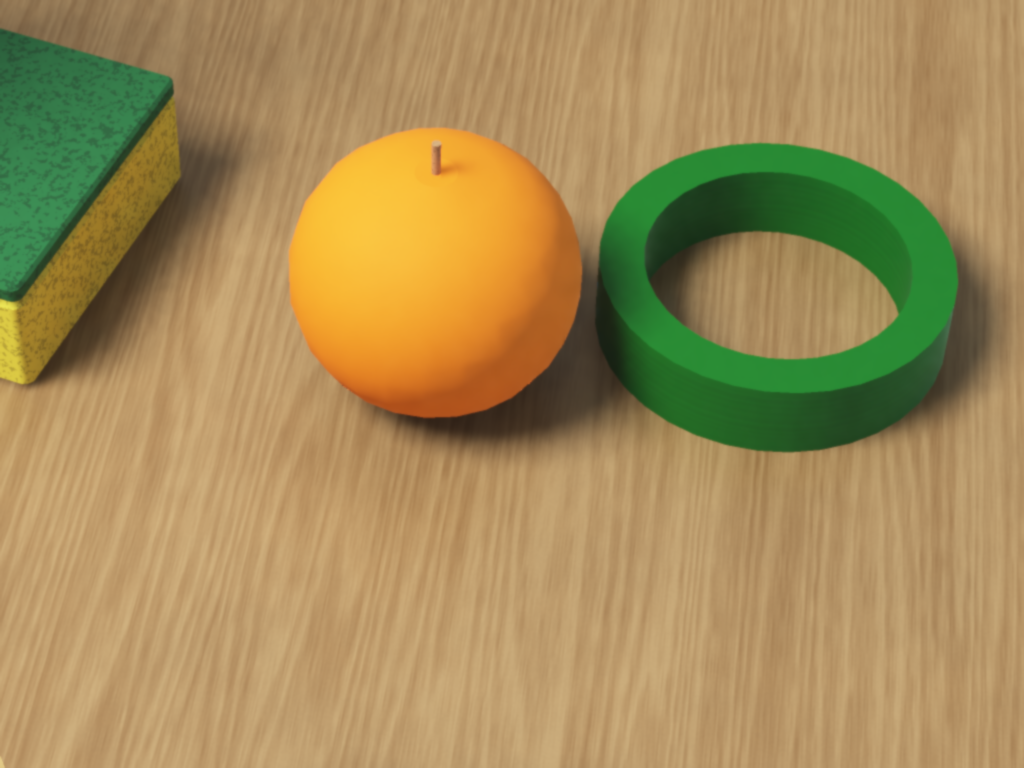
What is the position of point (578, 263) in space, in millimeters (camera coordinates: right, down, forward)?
(18, -33, 740)

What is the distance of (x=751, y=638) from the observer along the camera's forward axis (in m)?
0.710

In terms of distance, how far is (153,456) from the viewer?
748 mm

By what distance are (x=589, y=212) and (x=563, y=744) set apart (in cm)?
19.6

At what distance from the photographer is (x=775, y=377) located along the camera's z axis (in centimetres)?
74.2

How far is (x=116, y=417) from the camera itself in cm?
75.8

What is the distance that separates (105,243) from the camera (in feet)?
2.570

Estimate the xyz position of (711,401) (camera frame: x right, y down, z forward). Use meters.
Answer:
(0.055, 0.005, 0.747)

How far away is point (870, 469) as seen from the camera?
0.752m

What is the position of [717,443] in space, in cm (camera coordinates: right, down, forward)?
(5.7, 1.6, 75.7)

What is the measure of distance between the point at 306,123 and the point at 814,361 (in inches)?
7.51

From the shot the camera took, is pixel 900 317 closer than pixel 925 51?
Yes

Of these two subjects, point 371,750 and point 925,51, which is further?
point 925,51

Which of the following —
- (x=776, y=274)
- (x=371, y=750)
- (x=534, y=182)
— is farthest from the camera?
(x=776, y=274)

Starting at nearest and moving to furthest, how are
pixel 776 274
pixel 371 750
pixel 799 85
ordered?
pixel 371 750, pixel 776 274, pixel 799 85

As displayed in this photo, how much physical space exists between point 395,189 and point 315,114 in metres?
0.137

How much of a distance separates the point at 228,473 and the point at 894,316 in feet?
0.654

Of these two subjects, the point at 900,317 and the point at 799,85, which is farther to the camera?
the point at 799,85

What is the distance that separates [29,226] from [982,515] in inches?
10.72

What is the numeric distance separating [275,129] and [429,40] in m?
0.064

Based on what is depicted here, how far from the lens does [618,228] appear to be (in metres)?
0.781

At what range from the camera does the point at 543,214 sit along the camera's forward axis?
0.726 meters

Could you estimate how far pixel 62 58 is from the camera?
80.2cm
